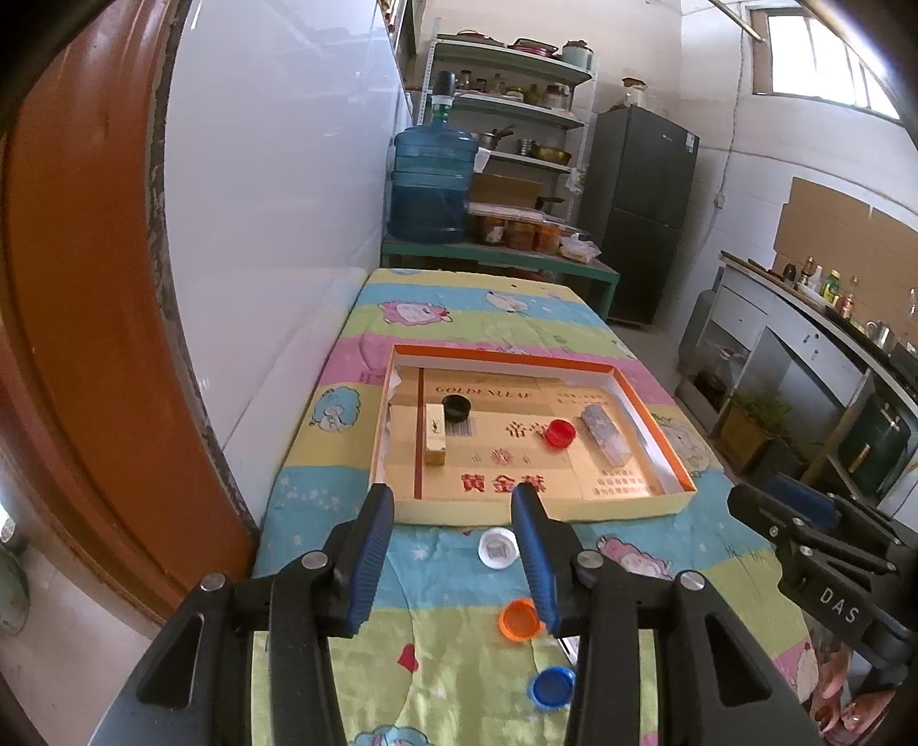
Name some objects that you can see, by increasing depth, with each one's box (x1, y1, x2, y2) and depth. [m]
- blue bottle cap: [528, 666, 575, 710], 0.160 m
- orange bottle cap: [498, 598, 543, 642], 0.199 m
- white bottle cap: [478, 527, 519, 570], 0.247 m
- shallow cardboard box: [369, 344, 697, 526], 0.294 m
- small beige box: [424, 403, 446, 465], 0.307 m
- clear plastic package: [581, 403, 633, 468], 0.335 m
- black bottle cap: [442, 394, 471, 423], 0.353 m
- red bottle cap: [544, 419, 576, 449], 0.355 m
- blue water jug: [388, 71, 478, 243], 0.912 m
- green bench: [381, 236, 619, 320], 1.001 m
- metal shelf: [453, 92, 584, 130], 1.540 m
- black refrigerator: [575, 106, 699, 324], 1.591 m

